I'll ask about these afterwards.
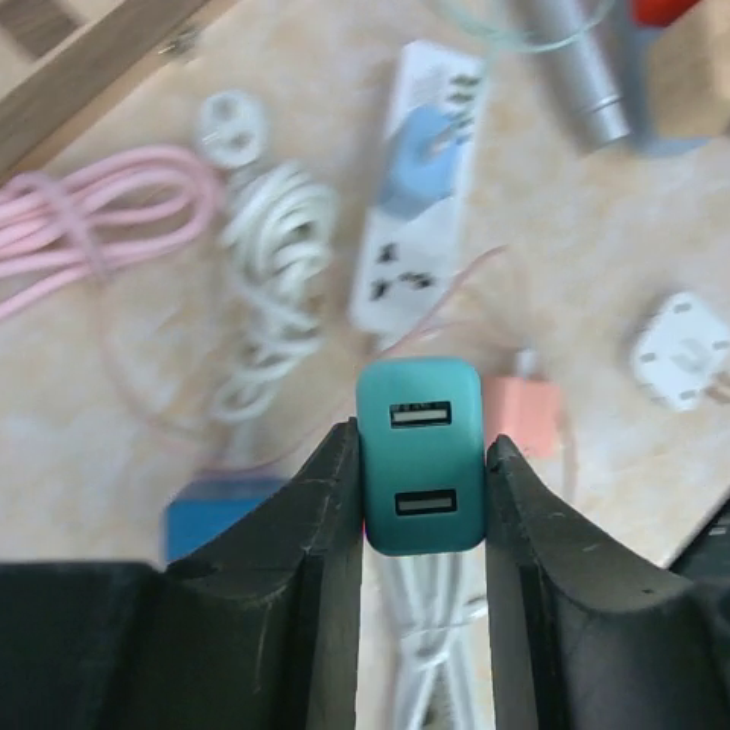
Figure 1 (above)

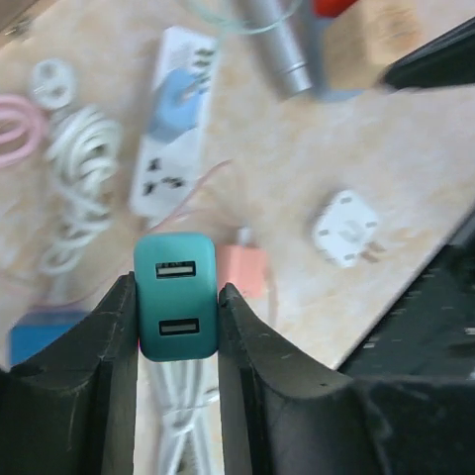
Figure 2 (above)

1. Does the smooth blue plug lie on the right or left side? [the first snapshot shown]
Left.
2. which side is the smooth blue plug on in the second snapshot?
Left.
